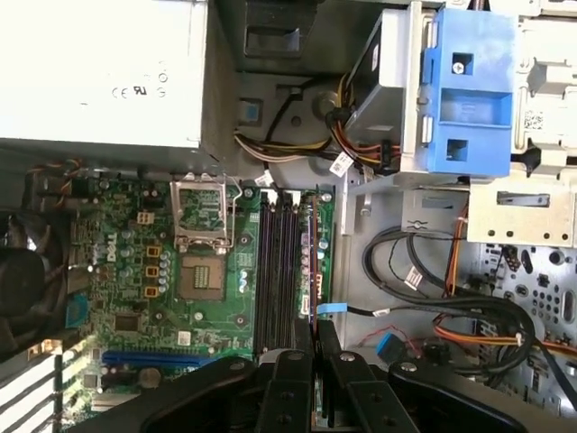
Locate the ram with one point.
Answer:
(313,254)

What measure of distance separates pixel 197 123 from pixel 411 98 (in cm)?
11.0

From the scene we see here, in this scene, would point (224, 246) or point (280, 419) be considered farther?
point (224, 246)

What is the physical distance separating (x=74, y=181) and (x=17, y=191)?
0.177 feet

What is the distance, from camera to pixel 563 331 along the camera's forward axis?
0.801 feet

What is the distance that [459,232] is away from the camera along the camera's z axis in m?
0.283

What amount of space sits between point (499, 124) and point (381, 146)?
131mm

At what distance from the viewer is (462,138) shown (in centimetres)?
17.6

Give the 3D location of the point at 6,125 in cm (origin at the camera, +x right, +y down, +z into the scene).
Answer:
(-14.6, -4.9, 18.2)

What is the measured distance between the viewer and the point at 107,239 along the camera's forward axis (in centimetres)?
32.5

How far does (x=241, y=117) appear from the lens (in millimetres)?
334

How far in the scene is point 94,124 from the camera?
0.602 ft

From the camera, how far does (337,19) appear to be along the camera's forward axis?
208mm

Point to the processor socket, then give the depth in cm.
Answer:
(200, 262), 32.4 cm

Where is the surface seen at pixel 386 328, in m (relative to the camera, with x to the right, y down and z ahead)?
(0.090, 0.100, 0.330)

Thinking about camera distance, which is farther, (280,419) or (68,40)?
(68,40)

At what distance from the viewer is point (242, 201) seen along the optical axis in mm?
328

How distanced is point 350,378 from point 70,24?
0.211m

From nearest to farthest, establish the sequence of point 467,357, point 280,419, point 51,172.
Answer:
point 280,419, point 51,172, point 467,357
